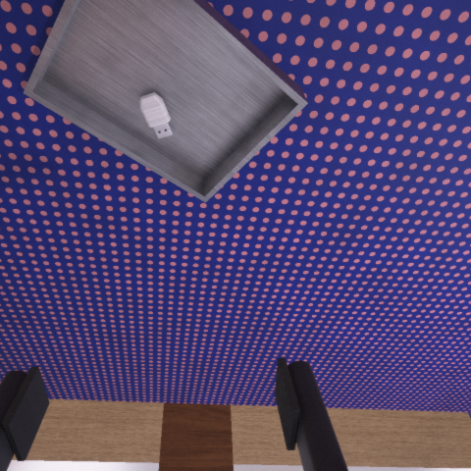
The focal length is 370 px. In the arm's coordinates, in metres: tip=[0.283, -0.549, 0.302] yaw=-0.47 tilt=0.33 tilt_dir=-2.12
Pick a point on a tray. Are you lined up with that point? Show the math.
Tray: at (172, 67)
Where the gripper would land: (189, 52)
Gap right in the picture ≈ -0.013 m
Gap up in the picture ≈ -0.009 m
Picture right, in the arm's axes = (cos(yaw), sin(yaw)) = (cos(-0.47), sin(-0.47)) = (0.892, -0.453)
Picture up, in the arm's axes = (-sin(yaw), cos(yaw)) = (0.453, 0.892)
Move = gap right · picture right + gap up · picture up = -0.013 · (0.892, -0.453) + (-0.009) · (0.453, 0.892) = (-0.016, -0.002) m
Goal = tip + move = (0.283, -0.549) + (-0.016, -0.002) = (0.267, -0.551) m
Length of the move = √((-0.016)² + (-0.002)²) = 0.016 m
Lined up (within 0.02 m)? 0.016 < 0.02, so yes
